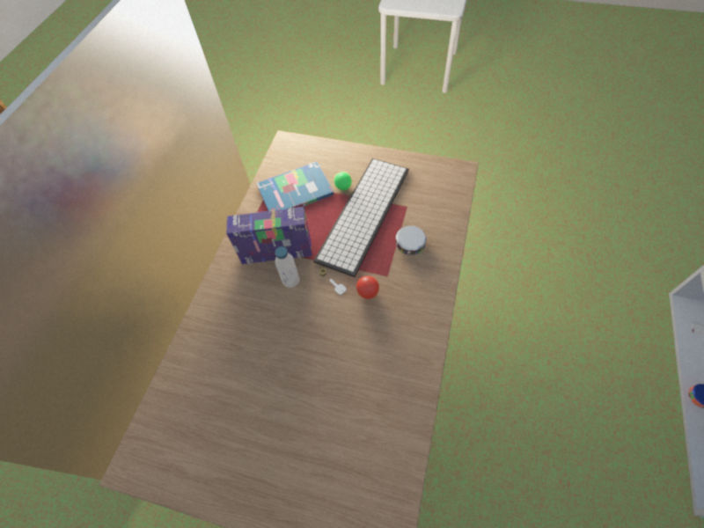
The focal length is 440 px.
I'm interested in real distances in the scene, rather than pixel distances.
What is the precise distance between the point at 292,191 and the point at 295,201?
0.147 feet

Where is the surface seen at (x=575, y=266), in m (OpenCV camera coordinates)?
(1.006, 0.010, 1.983)

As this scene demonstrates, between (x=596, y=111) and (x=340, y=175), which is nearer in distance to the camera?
(x=340, y=175)

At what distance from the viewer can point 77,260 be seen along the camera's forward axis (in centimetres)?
106.3

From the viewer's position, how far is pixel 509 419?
5.438 ft

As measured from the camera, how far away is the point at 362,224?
131.5 centimetres

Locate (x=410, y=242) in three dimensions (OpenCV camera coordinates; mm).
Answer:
(166, -61, 1251)

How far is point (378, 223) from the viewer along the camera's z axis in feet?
4.327

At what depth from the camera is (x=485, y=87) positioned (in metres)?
2.645

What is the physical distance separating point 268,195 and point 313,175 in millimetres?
159

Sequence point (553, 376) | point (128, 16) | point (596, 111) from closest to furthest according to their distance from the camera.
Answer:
1. point (128, 16)
2. point (553, 376)
3. point (596, 111)

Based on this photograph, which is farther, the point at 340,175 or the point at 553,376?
the point at 553,376

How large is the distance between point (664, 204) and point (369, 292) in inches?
70.83

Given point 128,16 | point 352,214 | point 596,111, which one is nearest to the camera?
point 128,16

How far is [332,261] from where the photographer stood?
4.109 ft

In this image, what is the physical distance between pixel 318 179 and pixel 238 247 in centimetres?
36.9

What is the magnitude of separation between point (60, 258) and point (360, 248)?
2.432ft

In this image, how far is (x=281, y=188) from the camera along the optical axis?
4.606ft

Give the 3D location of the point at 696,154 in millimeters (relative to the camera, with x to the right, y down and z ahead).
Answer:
(1789, -569, 2291)

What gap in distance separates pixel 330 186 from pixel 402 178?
0.759ft

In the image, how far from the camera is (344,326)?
1.165 metres

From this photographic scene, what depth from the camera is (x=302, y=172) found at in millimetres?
1437

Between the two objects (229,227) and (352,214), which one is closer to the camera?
(229,227)
